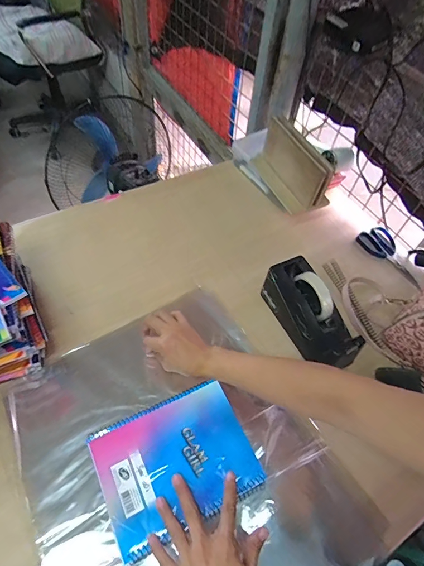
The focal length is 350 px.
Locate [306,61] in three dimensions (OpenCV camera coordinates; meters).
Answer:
(0.250, -0.587, 0.922)

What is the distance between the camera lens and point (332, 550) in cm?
68.3

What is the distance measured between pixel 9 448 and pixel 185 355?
299 millimetres

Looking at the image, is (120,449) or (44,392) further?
(44,392)

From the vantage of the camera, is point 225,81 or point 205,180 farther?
point 225,81

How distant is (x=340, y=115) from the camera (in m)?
0.917

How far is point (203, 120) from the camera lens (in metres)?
1.432

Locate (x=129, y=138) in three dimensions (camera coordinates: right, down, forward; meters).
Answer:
(-0.588, -1.034, 2.489)

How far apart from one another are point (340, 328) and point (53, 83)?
2.561 meters

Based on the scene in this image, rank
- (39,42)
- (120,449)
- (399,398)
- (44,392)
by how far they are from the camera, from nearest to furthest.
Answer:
(399,398)
(120,449)
(44,392)
(39,42)

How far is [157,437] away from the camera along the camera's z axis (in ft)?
1.604

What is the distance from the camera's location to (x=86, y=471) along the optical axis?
51.2 cm

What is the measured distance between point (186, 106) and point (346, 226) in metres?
1.011

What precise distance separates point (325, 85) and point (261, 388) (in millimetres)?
829

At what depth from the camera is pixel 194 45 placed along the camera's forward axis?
1.294m

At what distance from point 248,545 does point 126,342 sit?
359 millimetres

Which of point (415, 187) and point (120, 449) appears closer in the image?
point (120, 449)

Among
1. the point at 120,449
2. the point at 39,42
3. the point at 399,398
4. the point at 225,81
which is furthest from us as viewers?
the point at 39,42

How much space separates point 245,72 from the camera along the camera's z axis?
1057 mm

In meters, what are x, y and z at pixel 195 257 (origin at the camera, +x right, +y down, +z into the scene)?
(-0.036, -0.057, 0.768)

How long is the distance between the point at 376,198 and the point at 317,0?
1.527ft

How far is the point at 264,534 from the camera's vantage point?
16.56 inches

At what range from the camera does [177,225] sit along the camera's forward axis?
2.701ft
